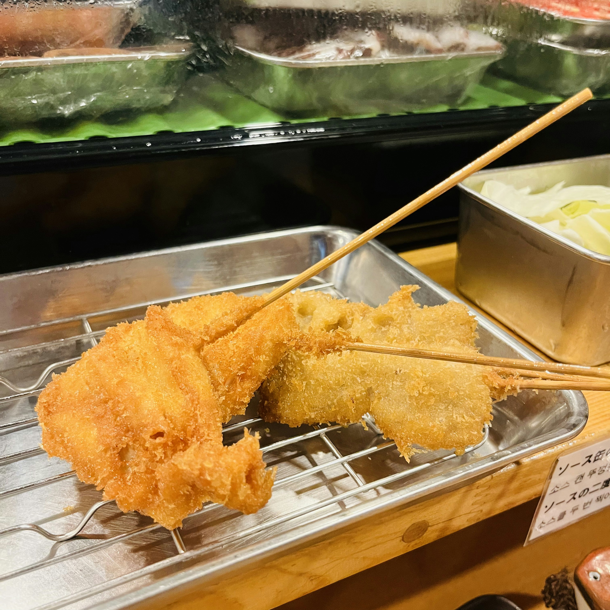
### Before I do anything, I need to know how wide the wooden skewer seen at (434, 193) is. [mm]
3mm.

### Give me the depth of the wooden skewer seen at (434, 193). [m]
0.301m.

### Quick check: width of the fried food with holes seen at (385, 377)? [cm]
5.1cm.

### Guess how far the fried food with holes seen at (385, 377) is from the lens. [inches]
12.0in.

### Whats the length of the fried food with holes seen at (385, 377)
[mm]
77mm.

